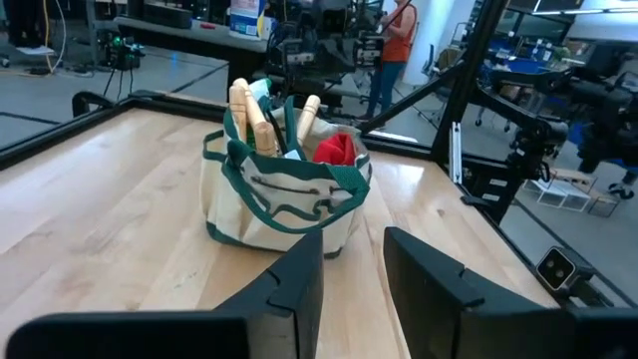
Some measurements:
**How far off is the red glove from the hand's fingertips?**
23.5 cm

